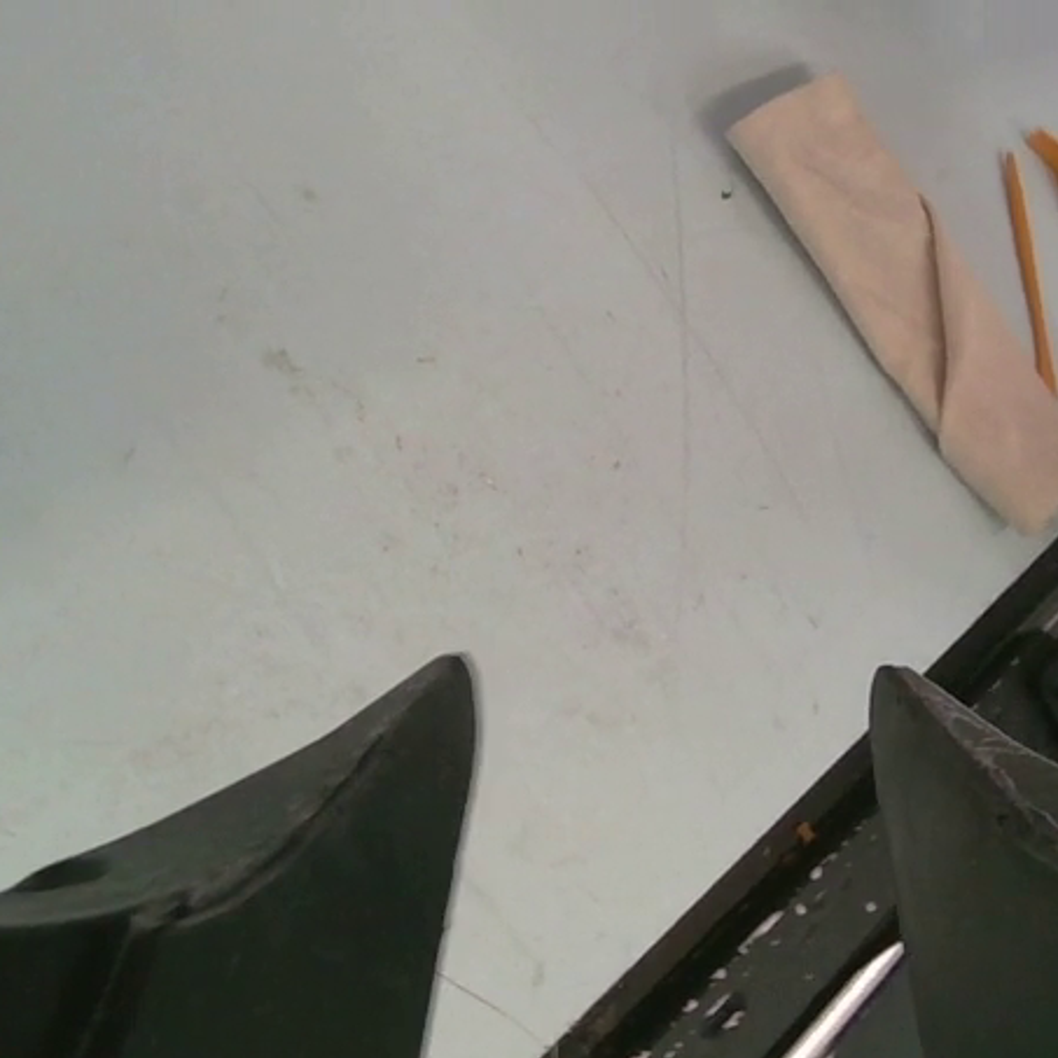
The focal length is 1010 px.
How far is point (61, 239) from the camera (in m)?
0.342
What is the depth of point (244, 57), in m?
0.387
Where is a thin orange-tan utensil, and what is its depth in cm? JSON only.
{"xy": [1042, 141], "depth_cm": 62.1}
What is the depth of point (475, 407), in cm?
40.6
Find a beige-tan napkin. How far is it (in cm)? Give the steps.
Location: (947, 349)
Edges: (780, 99), (1056, 510)
Size in pixels = sqrt((1056 - 780)^2 + (510 - 99)^2) = 495 px
Physical size: about 25.1 cm
Distance = focal length * physical size / size in pixels = 1010 * 25.1 / 495 = 51.2 cm
